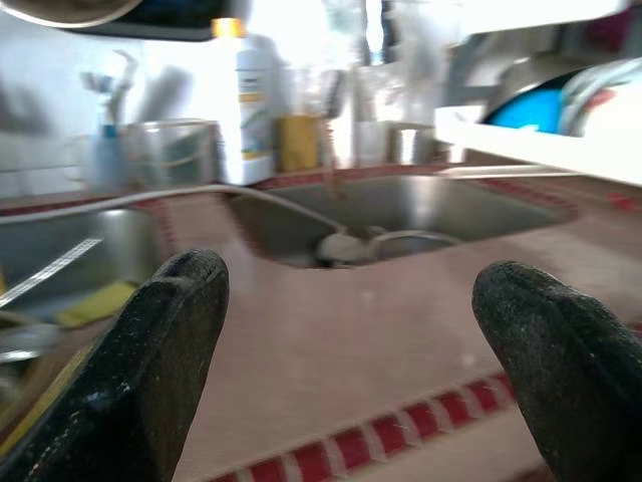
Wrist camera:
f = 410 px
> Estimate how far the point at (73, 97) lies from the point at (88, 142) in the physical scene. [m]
Approx. 0.082 m
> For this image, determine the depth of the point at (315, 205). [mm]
Approx. 680 mm
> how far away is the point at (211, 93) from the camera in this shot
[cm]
Approx. 58.2 cm
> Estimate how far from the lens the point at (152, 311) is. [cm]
Approx. 6.9 cm
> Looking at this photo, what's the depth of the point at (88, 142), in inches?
Approx. 21.2 in
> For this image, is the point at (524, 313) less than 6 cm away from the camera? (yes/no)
No
